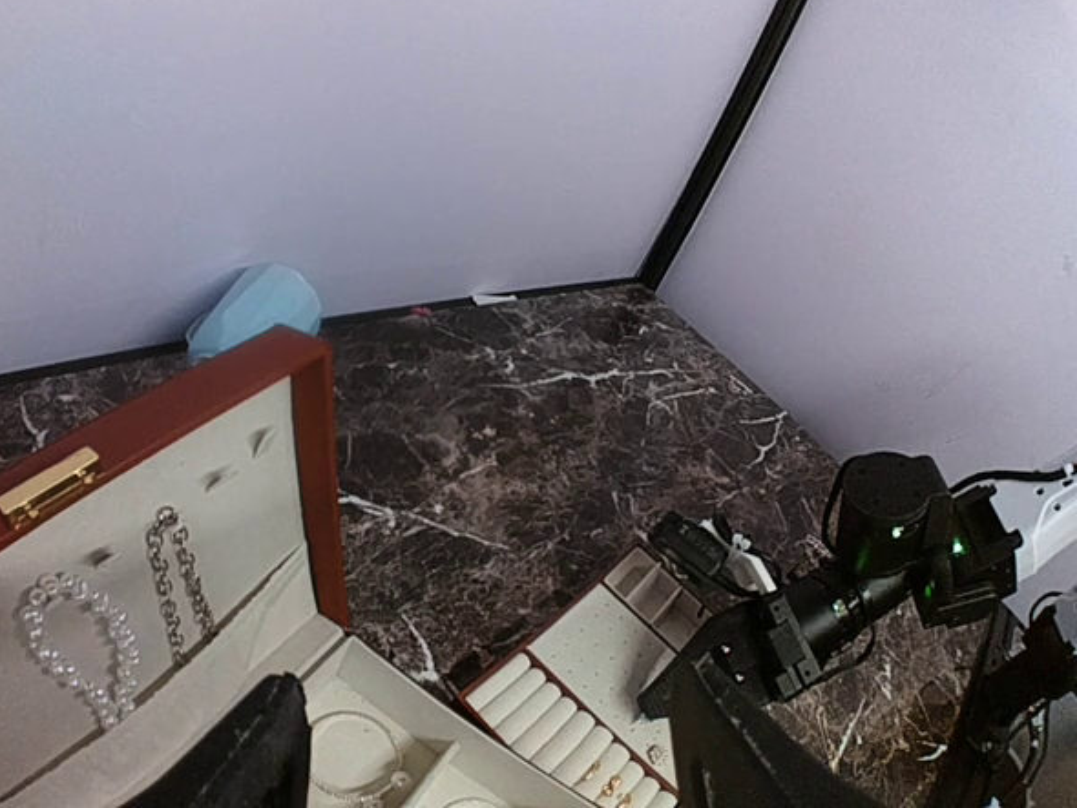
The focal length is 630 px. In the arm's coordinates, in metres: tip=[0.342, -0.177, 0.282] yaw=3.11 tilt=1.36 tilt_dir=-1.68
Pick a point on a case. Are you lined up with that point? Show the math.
Case: pixel (230, 444)
Spot straight below the gripper: below the image
Offset right in the image: about -0.072 m
Offset up in the image: about 0.120 m
Image right, in the arm's axes = (cos(yaw), sin(yaw)) = (cos(3.11), sin(3.11)) = (-1.000, 0.032)
Image up, in the arm's axes = (-sin(yaw), cos(yaw)) = (-0.032, -1.000)
Move = offset right * image right + offset up * image up = -0.072 * (-1.000, 0.032) + 0.120 * (-0.032, -1.000) = (0.068, -0.122) m
Target = tip + move = (0.342, -0.177) + (0.068, -0.122) = (0.410, -0.299) m
Distance to move = sqrt(0.068^2 + (-0.122)^2) = 0.140 m
Lined up (within 0.02 m)? 0.140 >= 0.02, so no
